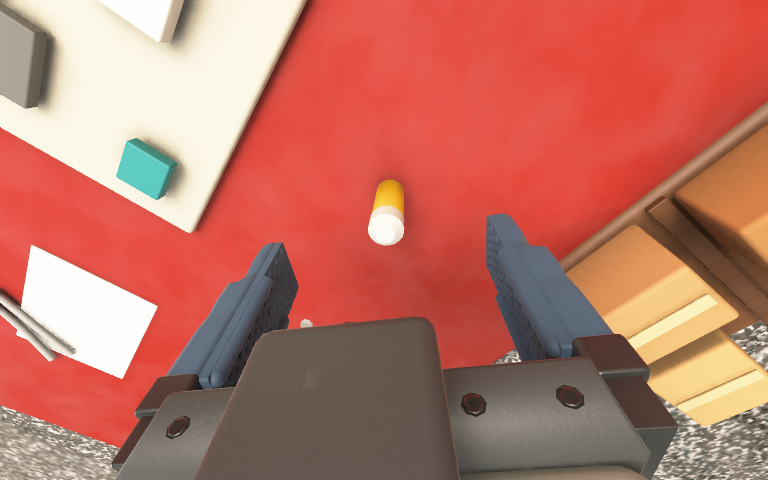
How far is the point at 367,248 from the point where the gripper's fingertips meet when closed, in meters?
0.081

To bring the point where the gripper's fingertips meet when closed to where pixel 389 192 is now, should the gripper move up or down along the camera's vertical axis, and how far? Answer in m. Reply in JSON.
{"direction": "up", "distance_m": 0.034}

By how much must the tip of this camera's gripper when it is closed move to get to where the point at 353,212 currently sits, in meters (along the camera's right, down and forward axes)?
(-0.022, -0.025, 0.066)

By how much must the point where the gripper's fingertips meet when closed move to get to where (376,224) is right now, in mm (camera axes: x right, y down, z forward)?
(-5, -14, 9)

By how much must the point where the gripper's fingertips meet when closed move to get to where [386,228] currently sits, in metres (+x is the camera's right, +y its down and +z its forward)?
(0.000, -0.012, 0.007)

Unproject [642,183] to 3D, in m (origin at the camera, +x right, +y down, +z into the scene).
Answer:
(0.159, -0.035, 0.201)

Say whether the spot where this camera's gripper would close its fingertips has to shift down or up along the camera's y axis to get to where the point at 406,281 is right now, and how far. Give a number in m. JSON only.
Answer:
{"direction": "down", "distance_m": 0.025}

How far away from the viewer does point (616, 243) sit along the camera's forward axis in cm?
21.0

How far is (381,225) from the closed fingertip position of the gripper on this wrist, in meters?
0.016

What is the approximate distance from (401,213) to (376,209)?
0.014 meters

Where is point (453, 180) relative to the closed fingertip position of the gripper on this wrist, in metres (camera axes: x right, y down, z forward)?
(0.043, -0.044, 0.049)

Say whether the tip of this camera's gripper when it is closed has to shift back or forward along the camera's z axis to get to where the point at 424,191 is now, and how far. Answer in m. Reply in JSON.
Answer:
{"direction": "forward", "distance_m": 0.054}

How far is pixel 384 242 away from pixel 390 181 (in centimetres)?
5.4

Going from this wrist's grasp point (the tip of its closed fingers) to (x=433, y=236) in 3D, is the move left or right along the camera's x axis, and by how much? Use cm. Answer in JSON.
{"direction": "right", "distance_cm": 3.4}

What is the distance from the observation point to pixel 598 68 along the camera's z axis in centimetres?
17.1

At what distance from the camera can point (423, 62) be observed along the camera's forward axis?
0.175m

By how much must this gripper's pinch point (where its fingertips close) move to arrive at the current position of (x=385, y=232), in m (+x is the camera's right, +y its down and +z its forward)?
(0.000, -0.010, 0.009)

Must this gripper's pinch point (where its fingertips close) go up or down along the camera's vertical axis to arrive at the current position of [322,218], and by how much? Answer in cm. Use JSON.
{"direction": "up", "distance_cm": 2.1}

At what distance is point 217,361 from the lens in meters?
0.097
